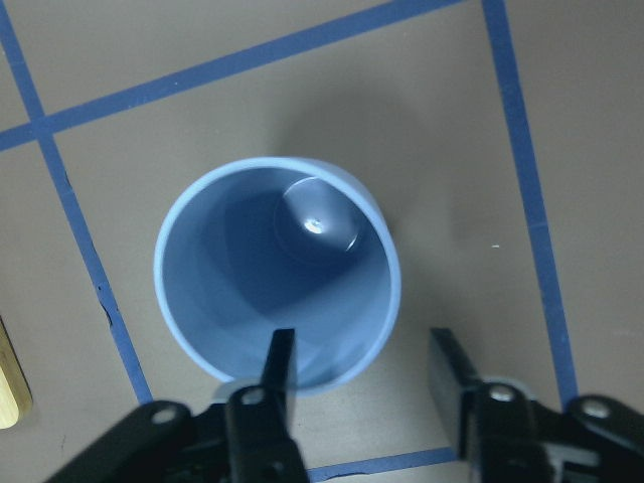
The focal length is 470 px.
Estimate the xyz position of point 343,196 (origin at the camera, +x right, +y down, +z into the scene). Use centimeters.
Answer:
(0.7, -2.2, 24.1)

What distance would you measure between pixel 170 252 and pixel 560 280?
0.628 feet

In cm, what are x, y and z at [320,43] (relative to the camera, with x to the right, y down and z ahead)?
(-0.5, -9.4, 22.7)

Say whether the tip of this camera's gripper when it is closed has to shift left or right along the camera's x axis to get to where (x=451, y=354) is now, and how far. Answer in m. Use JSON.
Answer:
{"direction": "right", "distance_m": 0.023}

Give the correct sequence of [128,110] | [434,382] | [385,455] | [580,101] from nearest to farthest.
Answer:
1. [434,382]
2. [580,101]
3. [128,110]
4. [385,455]

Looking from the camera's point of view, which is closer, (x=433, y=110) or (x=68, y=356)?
(x=433, y=110)

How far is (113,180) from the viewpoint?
0.255 metres

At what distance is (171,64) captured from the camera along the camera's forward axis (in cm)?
23.7

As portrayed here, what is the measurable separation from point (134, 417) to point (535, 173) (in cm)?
20.4

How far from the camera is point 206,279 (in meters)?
0.177

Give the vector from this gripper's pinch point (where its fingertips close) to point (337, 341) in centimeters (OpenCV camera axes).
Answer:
(-0.9, 0.0, 1.8)

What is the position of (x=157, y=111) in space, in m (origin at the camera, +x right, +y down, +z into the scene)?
(-0.089, -0.066, 0.243)

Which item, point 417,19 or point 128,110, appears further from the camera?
point 128,110

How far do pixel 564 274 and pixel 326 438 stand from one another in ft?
0.529

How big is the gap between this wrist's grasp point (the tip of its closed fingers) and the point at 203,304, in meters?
0.060

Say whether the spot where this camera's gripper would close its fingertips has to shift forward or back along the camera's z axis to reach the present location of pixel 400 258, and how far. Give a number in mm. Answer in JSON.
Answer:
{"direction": "forward", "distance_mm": 88}

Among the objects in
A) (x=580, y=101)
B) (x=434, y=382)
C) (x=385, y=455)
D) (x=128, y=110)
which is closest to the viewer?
(x=434, y=382)

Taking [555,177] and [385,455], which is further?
[385,455]

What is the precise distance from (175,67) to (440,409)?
201 millimetres

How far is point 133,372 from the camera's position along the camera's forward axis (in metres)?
0.282

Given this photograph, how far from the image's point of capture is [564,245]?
0.236 meters

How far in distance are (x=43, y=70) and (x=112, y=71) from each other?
0.038 m

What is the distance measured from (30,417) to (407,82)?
305 millimetres

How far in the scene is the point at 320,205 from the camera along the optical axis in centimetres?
24.4

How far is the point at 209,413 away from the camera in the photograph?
0.369 ft

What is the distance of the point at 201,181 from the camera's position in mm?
142

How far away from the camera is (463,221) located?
0.783ft
